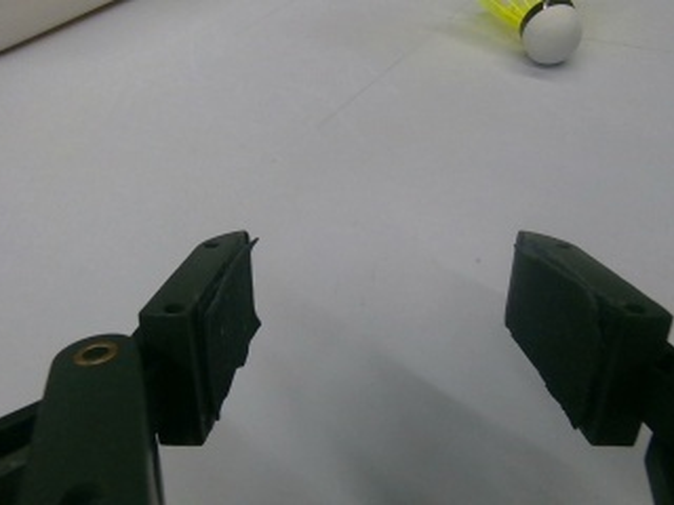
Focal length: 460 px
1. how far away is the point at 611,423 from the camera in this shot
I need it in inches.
2.9 in or so.
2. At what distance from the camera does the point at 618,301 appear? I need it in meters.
About 0.070 m.
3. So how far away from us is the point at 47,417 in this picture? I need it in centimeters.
5.6 cm or so.
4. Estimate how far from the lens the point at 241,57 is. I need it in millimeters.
Depth: 276 mm.
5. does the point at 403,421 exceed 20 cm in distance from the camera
No
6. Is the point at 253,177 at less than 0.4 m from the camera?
Yes
